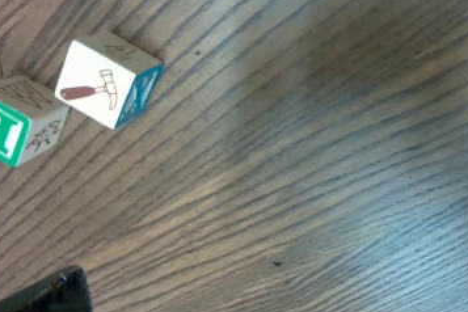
1. What's the minimum gripper opening that fits around the hammer block located at [110, 72]?
approximately 3.9 cm
2. i need the depth for the hammer block located at [110, 72]
approximately 17.9 cm
